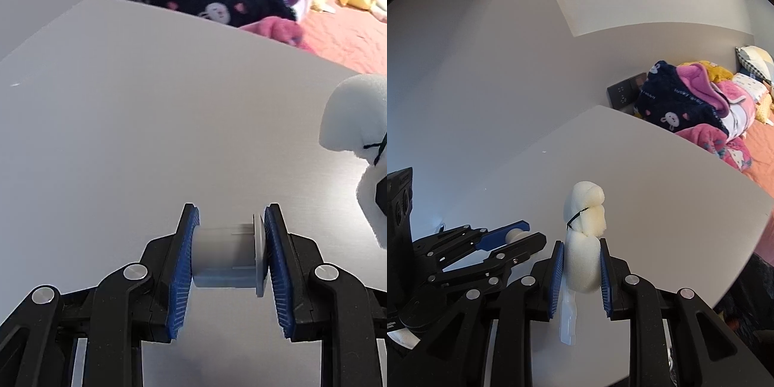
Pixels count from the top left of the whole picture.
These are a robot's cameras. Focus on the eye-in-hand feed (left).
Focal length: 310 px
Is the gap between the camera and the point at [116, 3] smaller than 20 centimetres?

No

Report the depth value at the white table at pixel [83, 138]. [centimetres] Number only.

24.6

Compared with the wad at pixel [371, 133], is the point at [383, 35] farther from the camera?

Yes

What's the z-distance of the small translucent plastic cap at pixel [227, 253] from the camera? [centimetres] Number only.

10.3

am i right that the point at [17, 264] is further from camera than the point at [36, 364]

Yes

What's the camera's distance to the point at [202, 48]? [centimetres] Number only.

31.9

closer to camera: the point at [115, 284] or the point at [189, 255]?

point at [115, 284]

